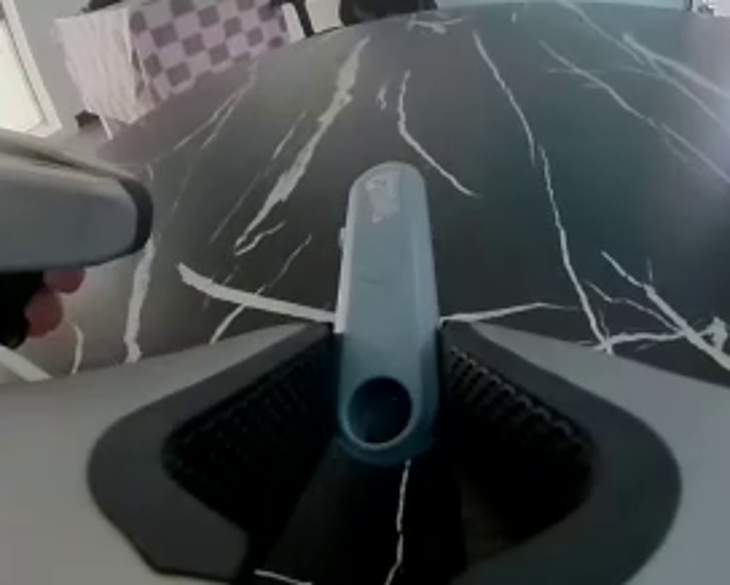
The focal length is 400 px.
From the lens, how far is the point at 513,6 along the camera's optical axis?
1.539 feet

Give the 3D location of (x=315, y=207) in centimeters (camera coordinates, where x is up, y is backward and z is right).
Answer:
(4.7, -22.9, -2.9)

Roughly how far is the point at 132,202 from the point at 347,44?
43.3 cm

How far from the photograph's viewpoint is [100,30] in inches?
42.08

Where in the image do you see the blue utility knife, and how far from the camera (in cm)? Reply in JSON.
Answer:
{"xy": [382, 283], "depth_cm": 12.1}

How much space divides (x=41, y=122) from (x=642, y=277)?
3.344m

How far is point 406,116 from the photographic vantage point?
28.3cm

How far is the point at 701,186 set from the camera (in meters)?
0.174

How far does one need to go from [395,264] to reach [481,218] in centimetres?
9.3

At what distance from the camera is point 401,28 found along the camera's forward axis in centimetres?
45.9

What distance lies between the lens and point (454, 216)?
0.203 metres

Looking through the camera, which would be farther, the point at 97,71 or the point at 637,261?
the point at 97,71

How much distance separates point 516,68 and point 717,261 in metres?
0.255

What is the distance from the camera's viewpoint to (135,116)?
1.273m

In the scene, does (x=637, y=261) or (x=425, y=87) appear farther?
(x=425, y=87)

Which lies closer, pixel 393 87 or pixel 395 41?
pixel 393 87

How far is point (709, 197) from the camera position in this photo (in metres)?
0.168

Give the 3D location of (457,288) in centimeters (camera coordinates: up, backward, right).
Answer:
(0.1, -17.4, 3.9)
